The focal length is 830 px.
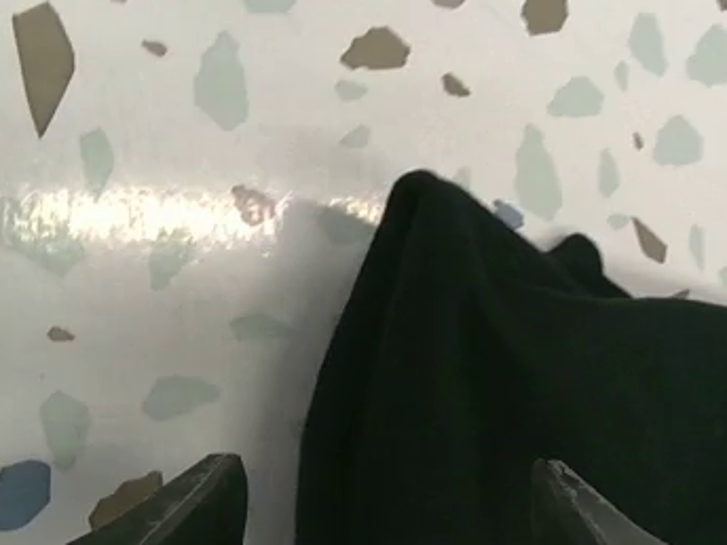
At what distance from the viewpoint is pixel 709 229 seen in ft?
0.86

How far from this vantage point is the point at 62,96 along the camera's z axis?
183 mm

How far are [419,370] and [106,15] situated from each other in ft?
0.35

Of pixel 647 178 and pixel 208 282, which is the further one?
pixel 647 178

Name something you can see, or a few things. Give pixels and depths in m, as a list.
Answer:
- cloth (651, 461): 0.230 m

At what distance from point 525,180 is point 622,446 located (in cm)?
8.0

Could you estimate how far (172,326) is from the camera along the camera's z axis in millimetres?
191

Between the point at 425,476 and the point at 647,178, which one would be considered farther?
the point at 647,178

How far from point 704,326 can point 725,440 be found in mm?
37

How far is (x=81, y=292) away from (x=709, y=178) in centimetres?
19.5

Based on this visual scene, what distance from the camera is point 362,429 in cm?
19.8

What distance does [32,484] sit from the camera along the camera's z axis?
17.7 centimetres

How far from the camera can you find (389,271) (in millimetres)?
206

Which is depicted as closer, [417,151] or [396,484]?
[396,484]

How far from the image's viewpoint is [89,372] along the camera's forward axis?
18.3 cm

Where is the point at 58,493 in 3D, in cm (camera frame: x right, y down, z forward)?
(-6.6, 4.8, 17.9)

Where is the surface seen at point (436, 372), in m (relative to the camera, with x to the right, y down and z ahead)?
(0.018, 0.025, 0.201)

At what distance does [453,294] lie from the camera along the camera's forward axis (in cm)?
20.3
